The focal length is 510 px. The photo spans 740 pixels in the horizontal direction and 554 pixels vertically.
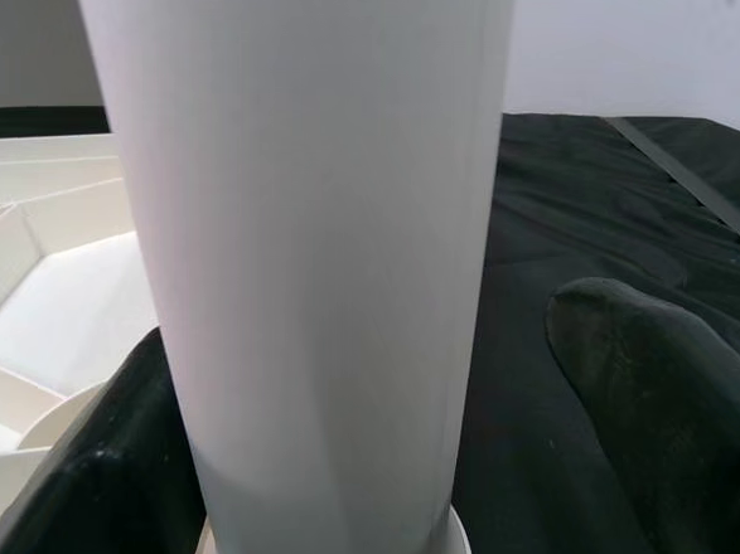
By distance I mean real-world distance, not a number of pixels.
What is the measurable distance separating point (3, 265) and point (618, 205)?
36.5cm

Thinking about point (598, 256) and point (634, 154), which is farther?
point (634, 154)

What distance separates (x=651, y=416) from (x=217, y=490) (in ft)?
0.184

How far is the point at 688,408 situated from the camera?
0.206 feet

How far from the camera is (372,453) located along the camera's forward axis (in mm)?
58

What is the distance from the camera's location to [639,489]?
0.069 metres

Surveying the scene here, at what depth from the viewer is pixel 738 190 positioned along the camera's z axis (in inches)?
15.35

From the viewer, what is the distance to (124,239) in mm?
286

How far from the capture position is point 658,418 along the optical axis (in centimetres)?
6.6

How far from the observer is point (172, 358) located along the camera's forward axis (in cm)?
5.8

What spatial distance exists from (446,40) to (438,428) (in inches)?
1.67

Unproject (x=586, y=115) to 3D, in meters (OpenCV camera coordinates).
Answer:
(0.227, -0.170, 0.538)

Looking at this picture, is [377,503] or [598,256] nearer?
[377,503]

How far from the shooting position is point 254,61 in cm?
4.0

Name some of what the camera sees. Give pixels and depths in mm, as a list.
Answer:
- leg [310, 227]: 47 mm

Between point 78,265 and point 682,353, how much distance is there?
27.3cm

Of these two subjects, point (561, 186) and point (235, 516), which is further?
point (561, 186)

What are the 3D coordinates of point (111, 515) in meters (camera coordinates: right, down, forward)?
(-0.028, 0.026, 0.056)
